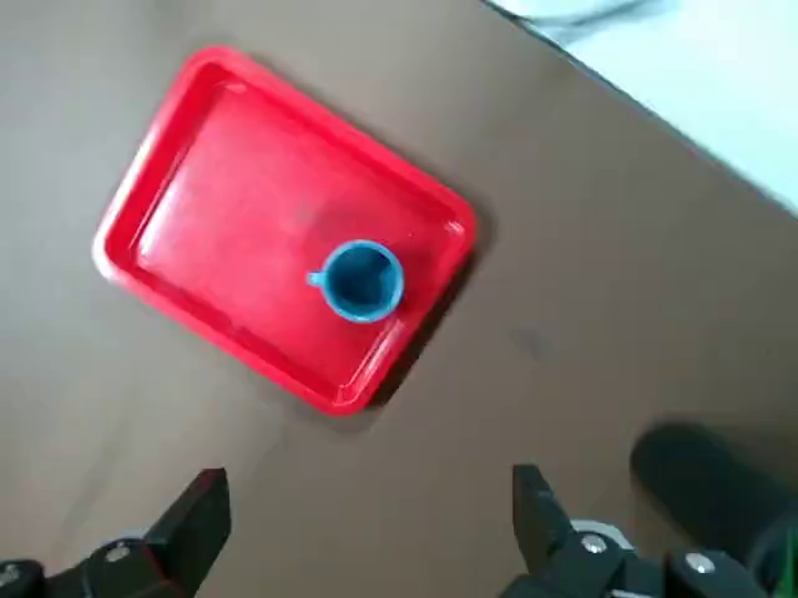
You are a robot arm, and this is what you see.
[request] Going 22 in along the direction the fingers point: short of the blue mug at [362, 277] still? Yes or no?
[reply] no
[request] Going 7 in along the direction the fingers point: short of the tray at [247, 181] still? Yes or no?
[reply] yes
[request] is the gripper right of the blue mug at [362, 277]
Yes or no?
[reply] yes
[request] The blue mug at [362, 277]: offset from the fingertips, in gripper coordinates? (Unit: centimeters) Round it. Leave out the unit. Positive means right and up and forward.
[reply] [-3, 4, 37]
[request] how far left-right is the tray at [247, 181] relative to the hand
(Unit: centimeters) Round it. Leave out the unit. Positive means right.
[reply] -16
